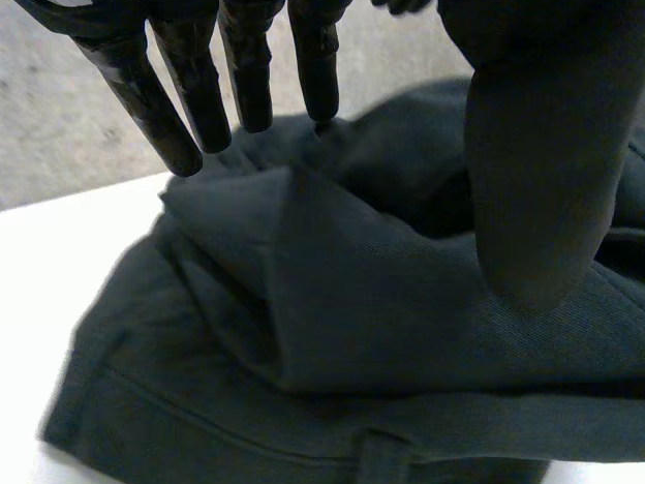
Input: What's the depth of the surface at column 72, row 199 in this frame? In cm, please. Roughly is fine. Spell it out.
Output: Fifty-seven centimetres.
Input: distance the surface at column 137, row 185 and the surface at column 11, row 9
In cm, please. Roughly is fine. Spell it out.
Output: Twenty-five centimetres.
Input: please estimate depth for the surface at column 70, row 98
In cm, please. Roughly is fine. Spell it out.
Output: Fifty-six centimetres.
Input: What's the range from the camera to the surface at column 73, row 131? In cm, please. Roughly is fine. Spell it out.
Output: Fifty-seven centimetres.
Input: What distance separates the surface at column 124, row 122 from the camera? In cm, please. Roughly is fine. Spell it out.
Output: Sixty-two centimetres.
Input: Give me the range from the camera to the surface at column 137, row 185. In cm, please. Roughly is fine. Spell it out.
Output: Sixty-three centimetres.
